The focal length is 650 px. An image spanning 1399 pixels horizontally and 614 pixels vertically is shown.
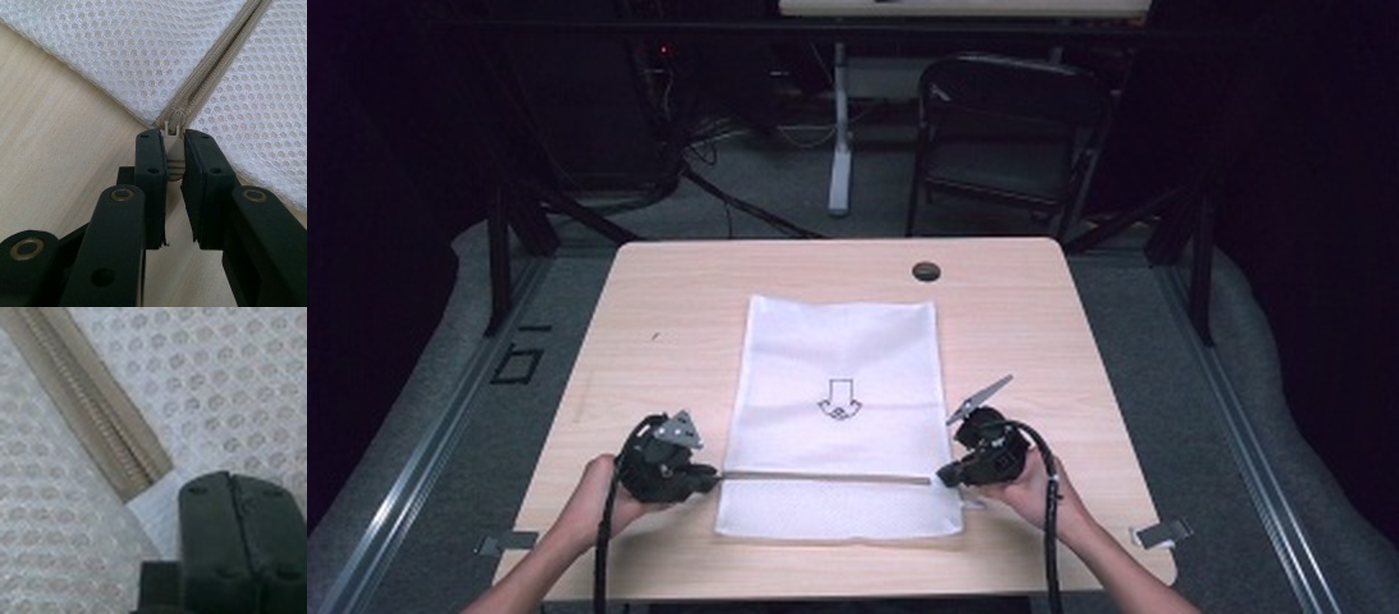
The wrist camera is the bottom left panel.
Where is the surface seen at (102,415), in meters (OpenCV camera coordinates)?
(-0.009, -0.008, 0.123)

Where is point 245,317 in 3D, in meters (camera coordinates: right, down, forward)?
(0.017, -0.026, 0.117)

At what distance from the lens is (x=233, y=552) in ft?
0.251

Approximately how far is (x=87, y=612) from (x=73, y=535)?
0.066 ft

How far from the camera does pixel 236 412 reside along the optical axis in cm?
11.4

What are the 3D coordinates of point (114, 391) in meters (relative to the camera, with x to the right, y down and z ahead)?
(-0.007, -0.013, 0.123)

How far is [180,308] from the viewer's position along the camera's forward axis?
4.75 inches

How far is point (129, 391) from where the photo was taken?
12.1 cm

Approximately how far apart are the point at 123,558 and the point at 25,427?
3.9 cm

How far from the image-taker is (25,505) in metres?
0.120

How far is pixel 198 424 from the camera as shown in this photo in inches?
4.57

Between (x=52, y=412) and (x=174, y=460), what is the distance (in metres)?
0.026

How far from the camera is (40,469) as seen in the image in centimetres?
12.1

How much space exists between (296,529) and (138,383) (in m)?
0.050

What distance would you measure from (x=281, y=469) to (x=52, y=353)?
53 millimetres

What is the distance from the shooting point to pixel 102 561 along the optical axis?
0.320 feet

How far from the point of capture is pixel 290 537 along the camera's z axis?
0.080 metres
